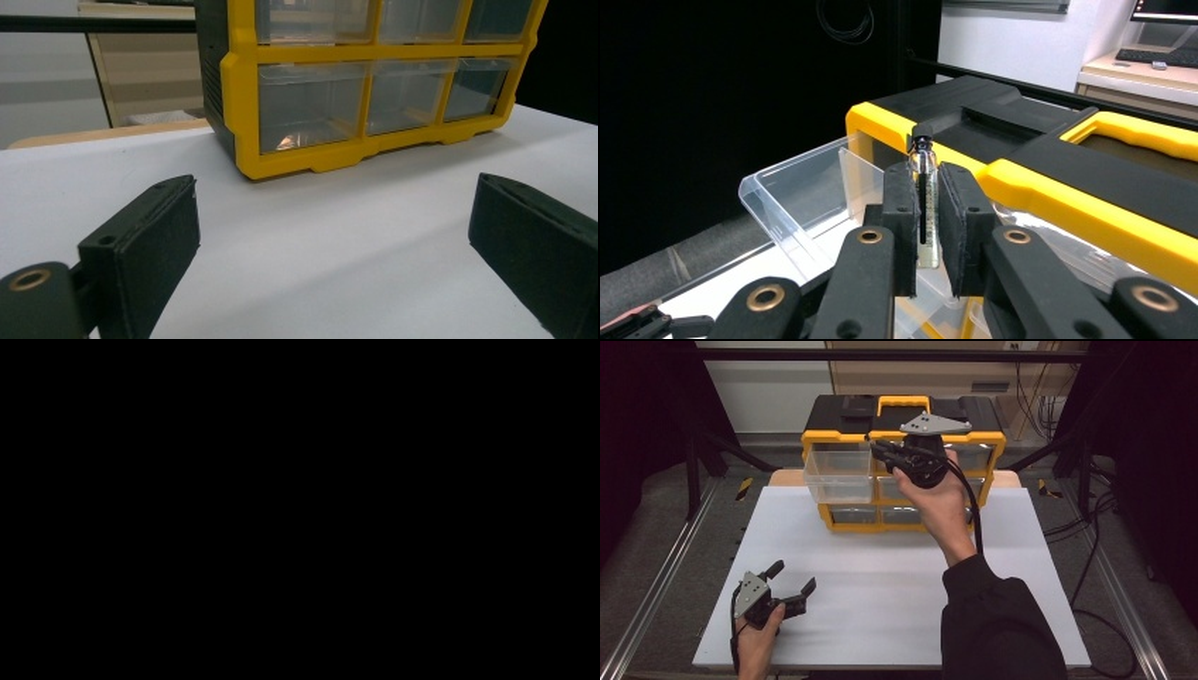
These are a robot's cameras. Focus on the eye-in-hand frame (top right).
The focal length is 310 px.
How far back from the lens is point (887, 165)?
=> Point (887, 165) sits about 25.8 centimeters away.
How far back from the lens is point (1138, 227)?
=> Point (1138, 227) sits about 12.3 centimeters away.
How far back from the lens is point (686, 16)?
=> Point (686, 16) sits about 92.2 centimeters away.
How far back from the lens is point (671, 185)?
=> Point (671, 185) sits about 109.9 centimeters away.
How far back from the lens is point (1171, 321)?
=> Point (1171, 321) sits about 5.0 centimeters away.
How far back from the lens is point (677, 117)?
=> Point (677, 117) sits about 101.7 centimeters away.
